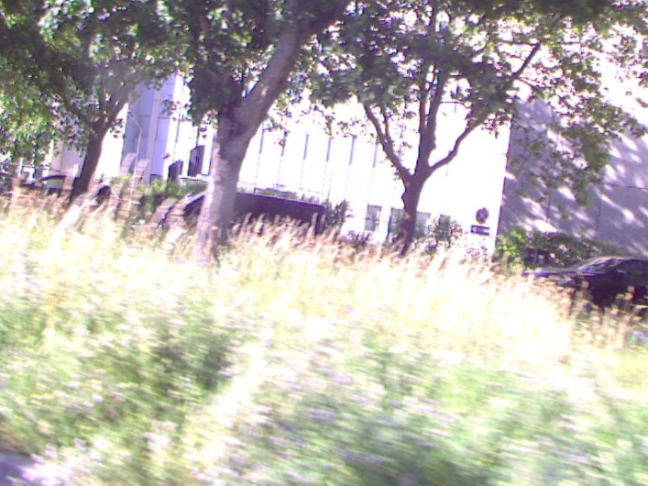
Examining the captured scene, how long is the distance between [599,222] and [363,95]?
23.3 metres

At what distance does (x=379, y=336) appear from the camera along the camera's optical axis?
19.8 feet

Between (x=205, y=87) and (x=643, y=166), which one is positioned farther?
(x=643, y=166)

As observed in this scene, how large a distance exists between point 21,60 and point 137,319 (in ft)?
56.0

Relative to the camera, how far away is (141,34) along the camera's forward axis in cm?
1319

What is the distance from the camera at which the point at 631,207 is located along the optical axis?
3281 cm

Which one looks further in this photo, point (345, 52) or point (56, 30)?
point (56, 30)

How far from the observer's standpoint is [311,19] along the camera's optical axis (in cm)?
1307

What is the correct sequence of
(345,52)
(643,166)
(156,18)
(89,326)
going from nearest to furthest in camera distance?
(89,326)
(345,52)
(156,18)
(643,166)

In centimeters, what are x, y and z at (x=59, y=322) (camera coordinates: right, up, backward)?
(-161, -46, -554)

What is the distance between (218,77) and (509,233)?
63.7ft

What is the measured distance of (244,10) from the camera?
46.2ft

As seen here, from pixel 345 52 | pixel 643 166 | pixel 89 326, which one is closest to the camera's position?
pixel 89 326

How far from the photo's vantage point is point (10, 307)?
18.2 feet

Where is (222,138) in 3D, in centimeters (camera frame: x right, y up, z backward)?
(-156, 157, -1391)

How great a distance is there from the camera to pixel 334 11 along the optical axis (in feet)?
43.5

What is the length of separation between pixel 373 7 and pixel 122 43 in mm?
5113

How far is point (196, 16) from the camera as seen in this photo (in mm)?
13271

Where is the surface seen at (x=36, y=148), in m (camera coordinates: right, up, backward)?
(-17.07, 5.43, -53.73)

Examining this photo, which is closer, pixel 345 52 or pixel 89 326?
pixel 89 326

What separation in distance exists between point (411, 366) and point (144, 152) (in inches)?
2685

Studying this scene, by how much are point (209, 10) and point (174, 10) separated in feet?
2.09

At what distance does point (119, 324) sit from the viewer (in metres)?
5.07
